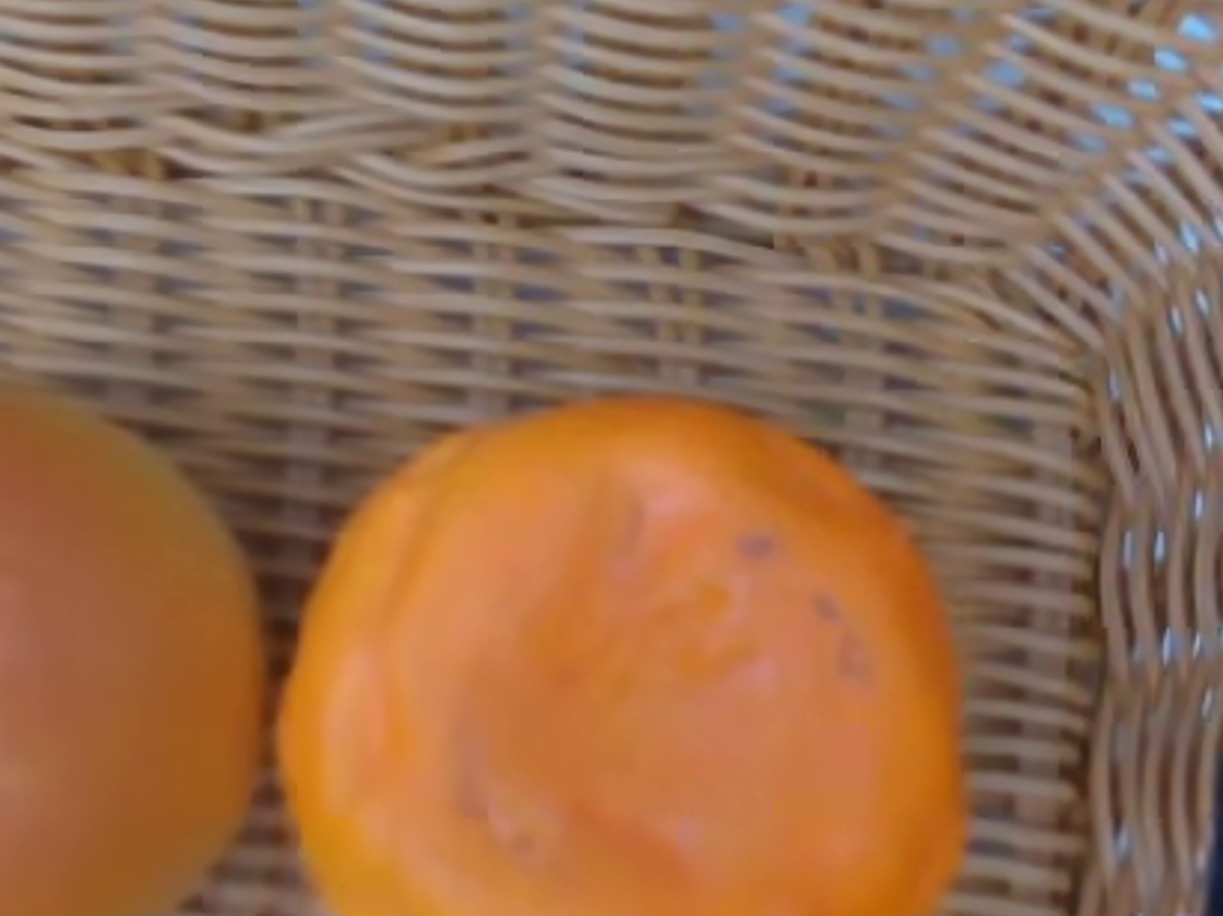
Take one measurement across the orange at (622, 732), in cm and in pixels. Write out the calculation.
Actual span ≈ 7.5 cm
Edges: (282, 763), (955, 702)
Apparent span = √((955 - 282)² + (763 - 702)²) = 676 px
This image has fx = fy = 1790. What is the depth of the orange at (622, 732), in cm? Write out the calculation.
Distance from the camera = focal length × actual span / apparent span = 1790 × 7.5 / 676 = 19.9 cm
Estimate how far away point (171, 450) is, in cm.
25.3
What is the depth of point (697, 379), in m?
0.255
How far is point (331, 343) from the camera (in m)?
0.256
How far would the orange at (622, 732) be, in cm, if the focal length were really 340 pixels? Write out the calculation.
Distance from the camera = focal length × actual span / apparent span = 340 × 7.5 / 676 = 3.8 cm
